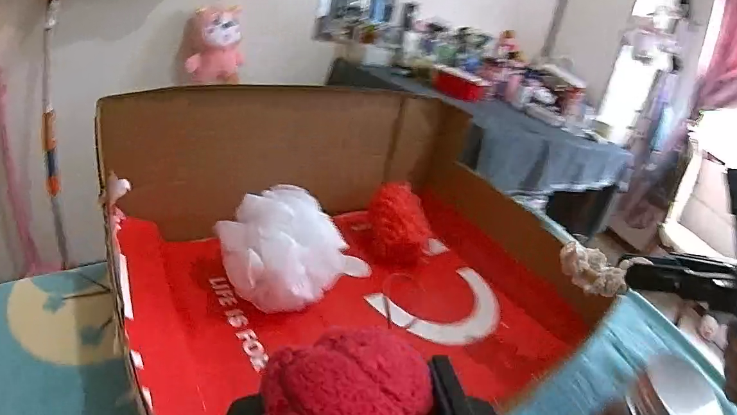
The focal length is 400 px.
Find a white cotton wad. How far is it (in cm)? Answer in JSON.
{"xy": [283, 247], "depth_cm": 26.4}
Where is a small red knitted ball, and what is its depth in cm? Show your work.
Pixel: (400, 230)
Edge pixels: (396, 183), (404, 264)
Size in the image = √((404 − 396)² + (264 − 183)²) = 81 px
Real size ≈ 8.0 cm
Depth = focal length × real size / size in the image = 400 × 8.0 / 81 = 39.5 cm
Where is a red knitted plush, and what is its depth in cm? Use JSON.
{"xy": [347, 404], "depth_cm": 8.6}
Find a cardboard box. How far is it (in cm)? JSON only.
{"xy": [190, 149], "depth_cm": 28.6}
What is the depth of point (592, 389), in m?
0.301
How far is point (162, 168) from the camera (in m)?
0.280
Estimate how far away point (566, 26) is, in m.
1.564
